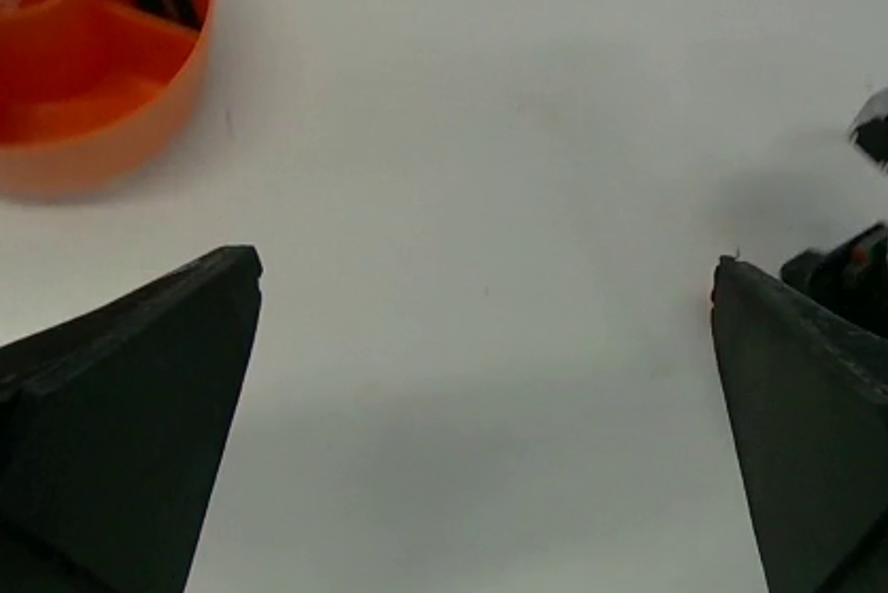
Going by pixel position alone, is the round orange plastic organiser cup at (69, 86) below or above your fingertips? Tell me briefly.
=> The round orange plastic organiser cup at (69, 86) appears above the fingertips in the photo.
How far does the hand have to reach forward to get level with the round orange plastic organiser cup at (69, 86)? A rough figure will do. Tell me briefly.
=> Something like 7 inches.
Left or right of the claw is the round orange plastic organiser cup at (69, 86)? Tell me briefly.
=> The round orange plastic organiser cup at (69, 86)? left.
